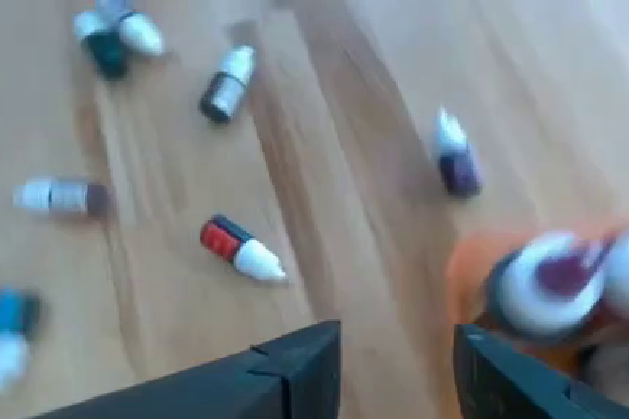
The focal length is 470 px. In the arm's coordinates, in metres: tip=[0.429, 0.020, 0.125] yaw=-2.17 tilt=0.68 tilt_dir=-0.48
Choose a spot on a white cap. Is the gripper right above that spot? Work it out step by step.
White cap: at (239, 64)
Where the gripper would land: (407, 380)
Offset right in the image: about -0.093 m
Offset up in the image: about 0.179 m
Image right, in the arm's axes = (cos(yaw), sin(yaw)) = (cos(-2.17), sin(-2.17)) = (-0.564, -0.826)
Image up, in the arm's axes = (-sin(yaw), cos(yaw)) = (0.826, -0.564)
Move = offset right * image right + offset up * image up = -0.093 * (-0.564, -0.826) + 0.179 * (0.826, -0.564) = (0.200, -0.024) m
Goal = tip + move = (0.429, 0.020) + (0.200, -0.024) = (0.629, -0.004) m
Length of the move = sqrt(0.200^2 + (-0.024)^2) = 0.201 m
Lined up (within 0.02 m)? 0.201 >= 0.02, so no
